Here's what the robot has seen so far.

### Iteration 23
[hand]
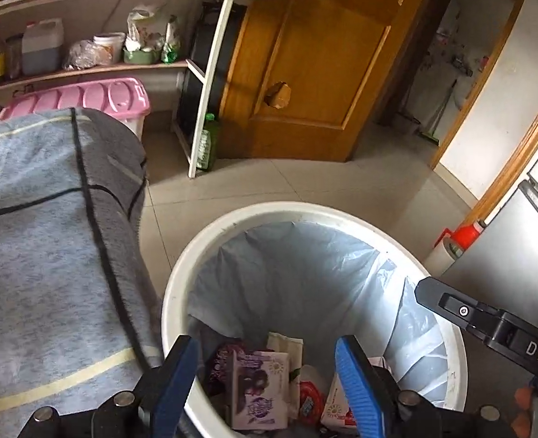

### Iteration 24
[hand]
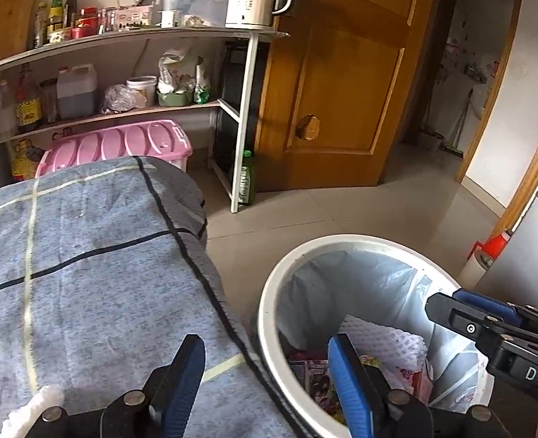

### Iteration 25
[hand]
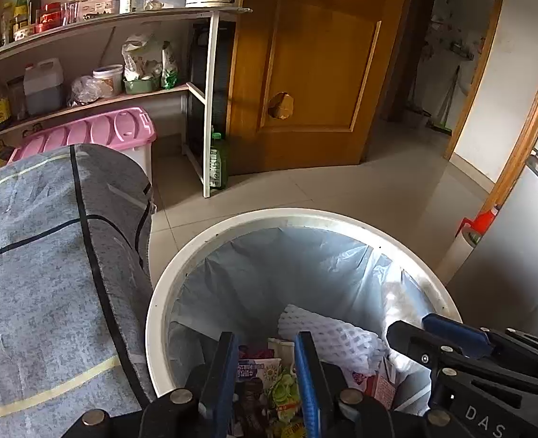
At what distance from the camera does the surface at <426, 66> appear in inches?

96.0 inches.

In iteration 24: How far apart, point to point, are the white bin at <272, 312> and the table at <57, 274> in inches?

7.9 inches.

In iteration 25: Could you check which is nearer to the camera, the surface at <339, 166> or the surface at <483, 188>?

The surface at <339, 166>.

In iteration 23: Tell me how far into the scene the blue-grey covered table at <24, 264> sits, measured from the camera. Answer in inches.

5.6 inches.

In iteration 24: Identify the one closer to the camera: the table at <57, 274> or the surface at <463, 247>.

The table at <57, 274>.

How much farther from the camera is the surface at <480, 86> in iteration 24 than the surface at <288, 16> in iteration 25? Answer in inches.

65.7 inches.

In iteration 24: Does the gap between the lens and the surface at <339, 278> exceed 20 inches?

No.

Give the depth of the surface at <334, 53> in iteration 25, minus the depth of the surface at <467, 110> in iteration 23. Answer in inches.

-28.3 inches.

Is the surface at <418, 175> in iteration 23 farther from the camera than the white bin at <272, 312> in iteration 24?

Yes.

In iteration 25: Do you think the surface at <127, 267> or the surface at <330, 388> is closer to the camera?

The surface at <330, 388>.

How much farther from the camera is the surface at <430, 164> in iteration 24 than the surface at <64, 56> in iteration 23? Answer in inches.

60.0 inches.

